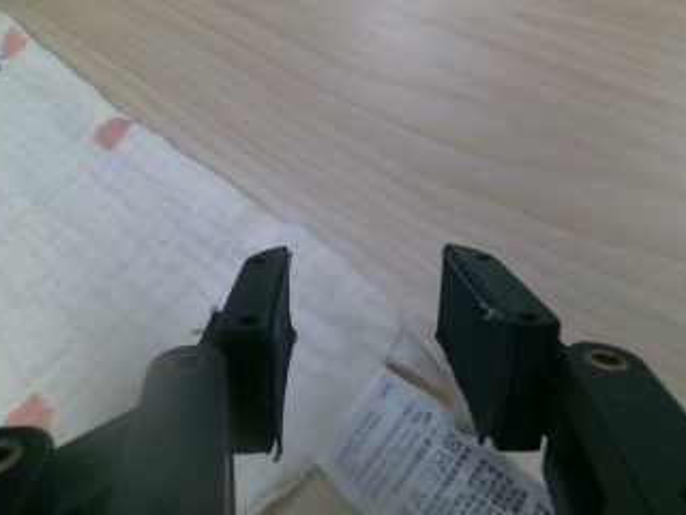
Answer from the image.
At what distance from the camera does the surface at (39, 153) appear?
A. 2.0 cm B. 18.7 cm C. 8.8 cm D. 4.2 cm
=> B
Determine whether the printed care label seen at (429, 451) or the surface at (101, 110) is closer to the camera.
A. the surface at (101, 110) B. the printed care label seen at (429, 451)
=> B
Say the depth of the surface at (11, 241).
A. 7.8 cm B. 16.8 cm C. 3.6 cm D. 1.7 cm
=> B
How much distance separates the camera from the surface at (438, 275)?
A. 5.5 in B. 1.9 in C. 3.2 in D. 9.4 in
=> A
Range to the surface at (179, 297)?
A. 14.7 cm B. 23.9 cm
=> A
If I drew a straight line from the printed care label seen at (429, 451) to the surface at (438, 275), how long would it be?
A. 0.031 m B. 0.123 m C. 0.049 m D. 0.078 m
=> C
